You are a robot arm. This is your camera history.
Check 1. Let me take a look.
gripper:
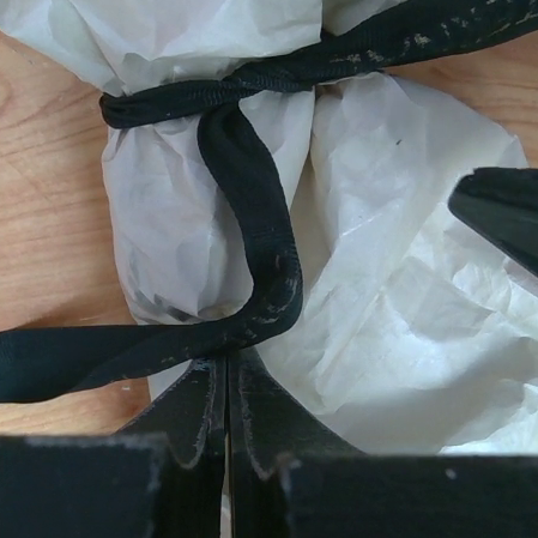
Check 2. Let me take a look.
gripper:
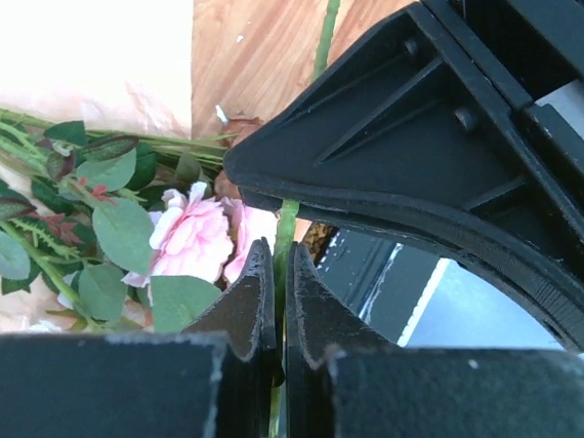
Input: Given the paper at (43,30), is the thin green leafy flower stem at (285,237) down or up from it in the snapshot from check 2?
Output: down
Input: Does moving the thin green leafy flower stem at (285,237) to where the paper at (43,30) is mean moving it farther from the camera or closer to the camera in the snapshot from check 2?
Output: farther
